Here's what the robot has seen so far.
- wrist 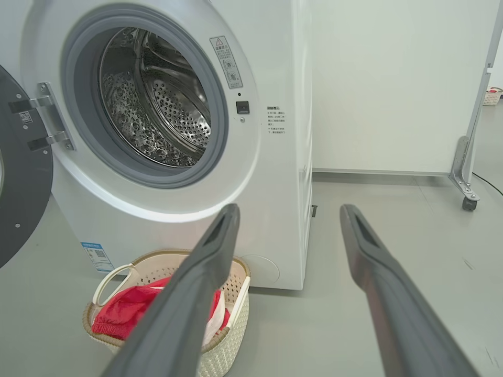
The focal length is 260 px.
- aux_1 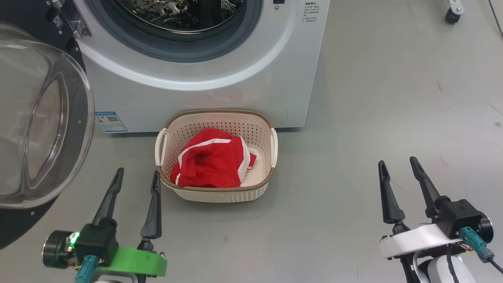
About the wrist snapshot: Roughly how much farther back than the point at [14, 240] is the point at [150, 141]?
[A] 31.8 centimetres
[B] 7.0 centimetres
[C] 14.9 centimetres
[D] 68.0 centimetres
[A]
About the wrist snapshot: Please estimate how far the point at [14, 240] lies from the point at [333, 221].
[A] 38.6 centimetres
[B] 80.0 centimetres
[B]
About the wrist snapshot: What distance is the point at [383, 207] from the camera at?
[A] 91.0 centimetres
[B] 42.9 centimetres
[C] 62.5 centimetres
[A]
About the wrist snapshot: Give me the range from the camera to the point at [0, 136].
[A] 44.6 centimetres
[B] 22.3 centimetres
[A]
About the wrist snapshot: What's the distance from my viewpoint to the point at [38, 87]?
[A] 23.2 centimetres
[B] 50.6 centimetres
[B]
